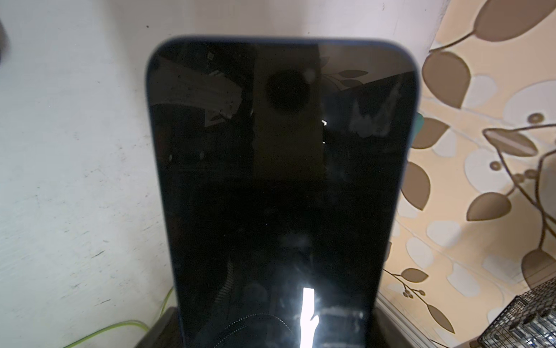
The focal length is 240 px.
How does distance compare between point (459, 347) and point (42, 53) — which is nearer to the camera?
point (42, 53)

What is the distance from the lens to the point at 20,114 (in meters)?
0.116

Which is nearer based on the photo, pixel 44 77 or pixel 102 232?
pixel 44 77

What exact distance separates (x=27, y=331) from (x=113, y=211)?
11.1cm

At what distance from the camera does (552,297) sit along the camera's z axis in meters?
0.331

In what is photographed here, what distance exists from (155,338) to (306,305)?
0.052 meters

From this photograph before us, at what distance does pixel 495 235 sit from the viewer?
1.552ft

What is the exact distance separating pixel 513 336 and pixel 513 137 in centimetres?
28.8

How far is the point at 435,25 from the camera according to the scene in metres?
0.381

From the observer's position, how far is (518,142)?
1.308 ft

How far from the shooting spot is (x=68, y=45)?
117 mm

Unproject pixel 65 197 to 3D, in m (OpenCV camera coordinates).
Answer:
(-0.134, 0.014, 0.148)

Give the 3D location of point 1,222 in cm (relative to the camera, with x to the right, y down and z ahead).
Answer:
(-15.7, 2.6, 13.2)

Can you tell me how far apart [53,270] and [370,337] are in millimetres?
211

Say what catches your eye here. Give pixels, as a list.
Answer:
- blue-edged phone [281,194]

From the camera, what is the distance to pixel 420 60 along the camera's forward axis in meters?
0.413

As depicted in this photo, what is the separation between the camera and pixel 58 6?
0.356 ft

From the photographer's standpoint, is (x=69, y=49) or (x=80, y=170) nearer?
(x=69, y=49)
